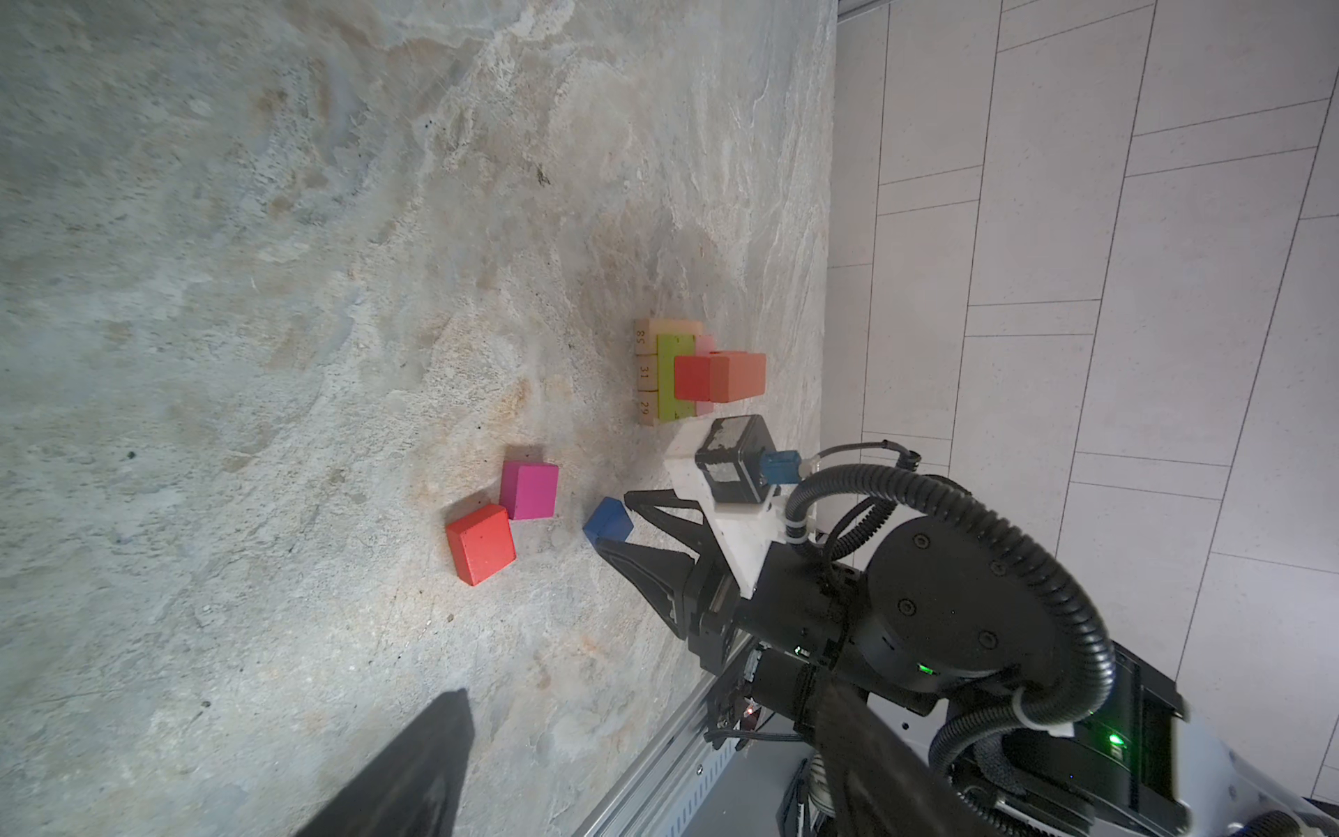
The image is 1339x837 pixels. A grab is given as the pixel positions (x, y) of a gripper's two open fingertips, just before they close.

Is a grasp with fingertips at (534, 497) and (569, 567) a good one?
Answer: No

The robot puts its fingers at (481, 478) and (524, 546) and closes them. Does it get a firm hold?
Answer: Yes

